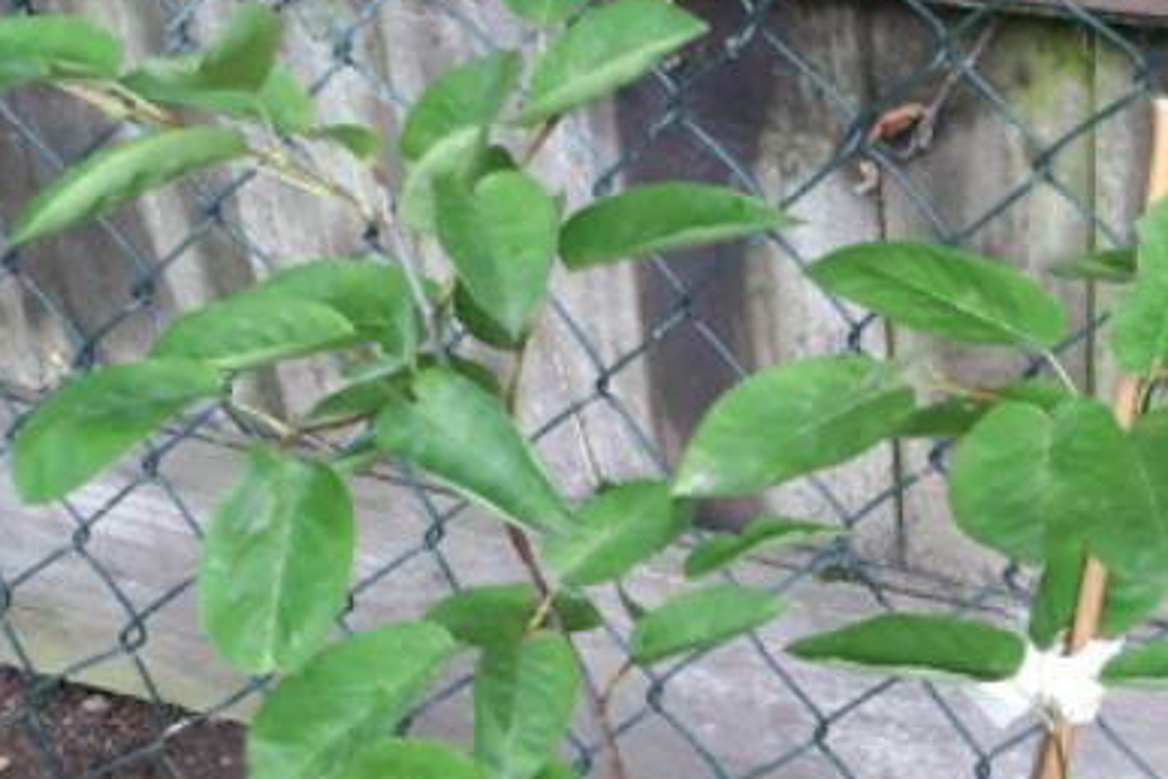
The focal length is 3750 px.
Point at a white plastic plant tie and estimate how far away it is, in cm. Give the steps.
Position in the image: (1051, 686)
Endpoints: (979, 708), (1118, 653)
Span in pixels = sqrt((1118 - 979)**2 + (708 - 653)**2) = 149 px
True span ~ 4.9 cm
Depth = focal length * true span / span in pixels = 3750 * 4.9 / 149 = 123.3 cm
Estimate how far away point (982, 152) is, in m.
1.796
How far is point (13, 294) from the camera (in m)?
2.204
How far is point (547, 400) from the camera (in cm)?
204.3
